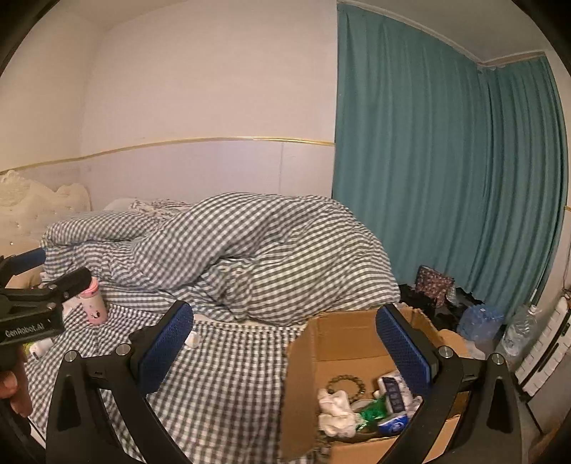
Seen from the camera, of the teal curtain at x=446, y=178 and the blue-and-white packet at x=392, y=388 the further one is the teal curtain.
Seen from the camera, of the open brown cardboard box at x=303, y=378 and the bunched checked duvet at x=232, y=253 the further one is the bunched checked duvet.
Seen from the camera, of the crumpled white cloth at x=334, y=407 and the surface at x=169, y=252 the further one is the surface at x=169, y=252.
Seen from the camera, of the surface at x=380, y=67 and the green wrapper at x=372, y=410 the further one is the surface at x=380, y=67.
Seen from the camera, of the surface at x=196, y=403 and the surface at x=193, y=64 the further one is the surface at x=193, y=64.
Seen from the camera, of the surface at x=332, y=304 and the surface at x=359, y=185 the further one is the surface at x=359, y=185.
